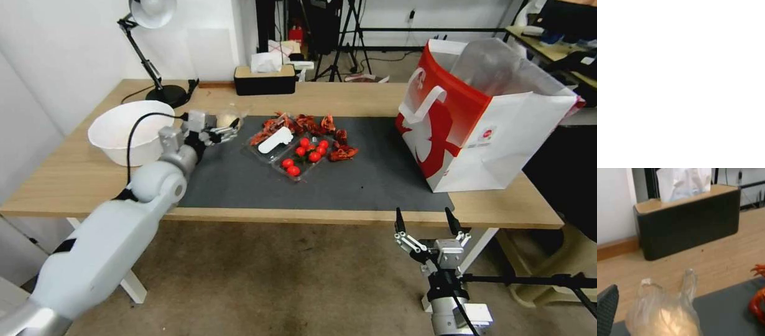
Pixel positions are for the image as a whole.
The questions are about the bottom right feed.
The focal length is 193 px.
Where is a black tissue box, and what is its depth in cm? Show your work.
Position in the image: (687, 219)
Opposite edges: (637, 233), (738, 210)
Size in the image = sqrt((738 - 637)**2 + (233 - 210)**2) = 104 px
Physical size ~ 21.9 cm
Distance from the camera = focal length * physical size / size in the image = 193 * 21.9 / 104 = 40.6 cm
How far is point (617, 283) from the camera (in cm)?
34.8
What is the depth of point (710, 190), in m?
0.429
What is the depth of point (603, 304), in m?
0.101
